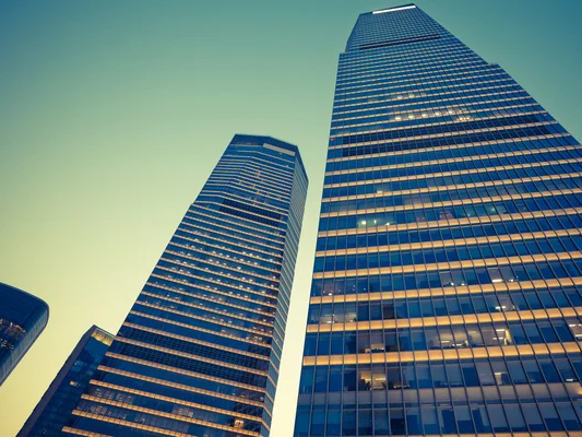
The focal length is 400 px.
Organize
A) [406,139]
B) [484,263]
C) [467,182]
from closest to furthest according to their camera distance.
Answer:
[484,263] → [467,182] → [406,139]

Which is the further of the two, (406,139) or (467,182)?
(406,139)

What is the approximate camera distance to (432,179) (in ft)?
195

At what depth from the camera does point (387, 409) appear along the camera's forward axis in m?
33.3

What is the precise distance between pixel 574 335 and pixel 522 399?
8.82 metres

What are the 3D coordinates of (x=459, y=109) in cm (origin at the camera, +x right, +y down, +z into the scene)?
(3287, -2114, 7593)

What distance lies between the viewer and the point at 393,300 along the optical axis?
42.7 metres

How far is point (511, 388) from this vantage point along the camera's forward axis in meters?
32.4

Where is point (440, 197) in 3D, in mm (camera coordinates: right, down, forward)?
(21409, -3028, 55651)

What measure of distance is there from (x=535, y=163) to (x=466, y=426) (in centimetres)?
4295

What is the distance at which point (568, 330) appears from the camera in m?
35.6

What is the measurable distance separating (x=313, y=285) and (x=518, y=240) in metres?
24.9

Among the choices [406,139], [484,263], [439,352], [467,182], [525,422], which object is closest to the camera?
[525,422]

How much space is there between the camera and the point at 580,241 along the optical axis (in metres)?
44.2

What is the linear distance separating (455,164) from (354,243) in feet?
77.6

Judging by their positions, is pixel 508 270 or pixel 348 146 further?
pixel 348 146

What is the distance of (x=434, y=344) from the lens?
37522 mm

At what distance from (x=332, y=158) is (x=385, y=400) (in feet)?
145

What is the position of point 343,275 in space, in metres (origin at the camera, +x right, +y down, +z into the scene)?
(6.36, 6.85, 47.09)

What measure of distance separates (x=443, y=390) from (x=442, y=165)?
38180 mm

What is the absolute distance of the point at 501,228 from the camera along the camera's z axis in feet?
159

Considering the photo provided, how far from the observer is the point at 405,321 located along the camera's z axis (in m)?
40.3

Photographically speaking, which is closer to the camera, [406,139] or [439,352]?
[439,352]
